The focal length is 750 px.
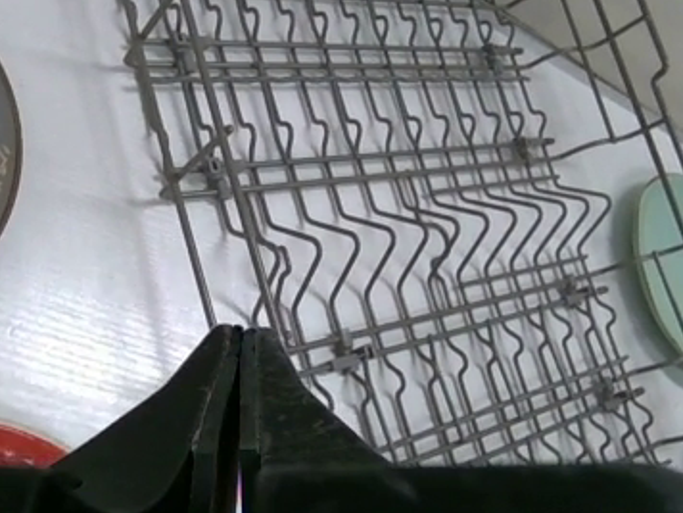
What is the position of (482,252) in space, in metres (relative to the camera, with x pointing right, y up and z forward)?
(0.101, 0.003, 0.559)

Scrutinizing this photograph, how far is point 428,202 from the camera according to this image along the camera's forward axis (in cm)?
54.2

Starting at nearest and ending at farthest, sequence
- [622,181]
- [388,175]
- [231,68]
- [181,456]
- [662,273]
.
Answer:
1. [181,456]
2. [231,68]
3. [388,175]
4. [662,273]
5. [622,181]

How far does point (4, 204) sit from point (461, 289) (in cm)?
31.2

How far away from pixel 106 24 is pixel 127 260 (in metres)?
0.14

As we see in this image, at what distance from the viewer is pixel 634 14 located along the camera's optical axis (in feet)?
2.26

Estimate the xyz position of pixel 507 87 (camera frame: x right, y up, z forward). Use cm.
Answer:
(13.5, 13.9, 63.2)

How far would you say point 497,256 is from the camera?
0.57 metres

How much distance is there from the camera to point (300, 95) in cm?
50.0

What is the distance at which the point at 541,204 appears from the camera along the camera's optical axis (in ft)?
2.02

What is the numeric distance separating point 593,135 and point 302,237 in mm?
356

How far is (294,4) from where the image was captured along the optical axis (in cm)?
51.9

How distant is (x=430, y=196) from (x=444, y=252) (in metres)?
0.04

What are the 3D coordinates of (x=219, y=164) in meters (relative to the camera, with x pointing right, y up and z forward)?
(-0.072, 0.054, 0.436)

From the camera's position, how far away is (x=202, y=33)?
1.525ft

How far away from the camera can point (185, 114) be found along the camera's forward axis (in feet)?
1.45

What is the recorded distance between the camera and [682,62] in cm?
74.8

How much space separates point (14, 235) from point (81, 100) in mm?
90

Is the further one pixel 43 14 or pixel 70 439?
pixel 43 14

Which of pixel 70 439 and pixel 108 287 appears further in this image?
pixel 108 287

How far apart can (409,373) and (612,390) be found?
198 mm

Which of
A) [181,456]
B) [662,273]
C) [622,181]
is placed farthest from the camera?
[622,181]

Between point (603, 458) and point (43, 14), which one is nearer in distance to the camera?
point (43, 14)
